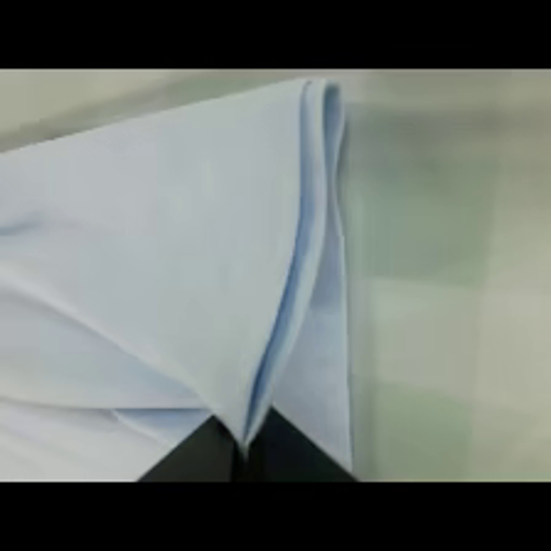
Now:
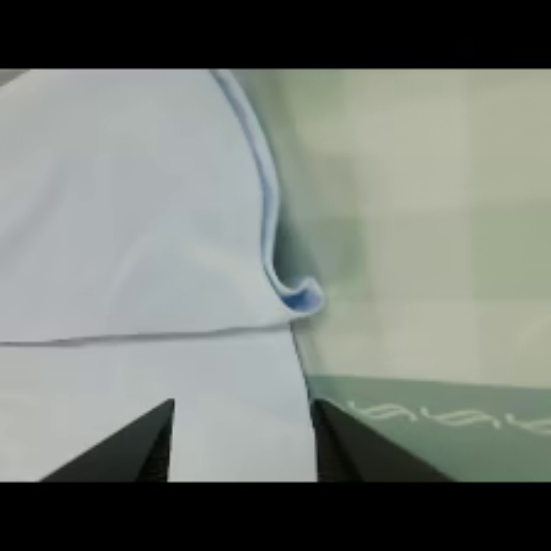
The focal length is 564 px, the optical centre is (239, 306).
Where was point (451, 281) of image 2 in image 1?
out of view
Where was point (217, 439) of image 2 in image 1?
out of view
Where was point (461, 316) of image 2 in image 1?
out of view
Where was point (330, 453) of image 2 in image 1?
on the gripper
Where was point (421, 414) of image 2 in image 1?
out of view
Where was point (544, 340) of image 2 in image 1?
out of view
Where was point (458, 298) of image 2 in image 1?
out of view
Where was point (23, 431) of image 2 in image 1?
out of view
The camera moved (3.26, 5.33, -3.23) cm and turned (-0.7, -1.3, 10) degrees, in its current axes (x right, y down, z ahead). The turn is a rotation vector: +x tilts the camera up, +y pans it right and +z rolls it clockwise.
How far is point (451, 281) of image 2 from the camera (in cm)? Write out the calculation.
In image 1: out of view, so can't triangulate
Depth by eye ≈ 22.9 cm
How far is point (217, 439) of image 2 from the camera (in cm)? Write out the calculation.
In image 1: out of view, so can't triangulate
Depth by eye ≈ 35.9 cm
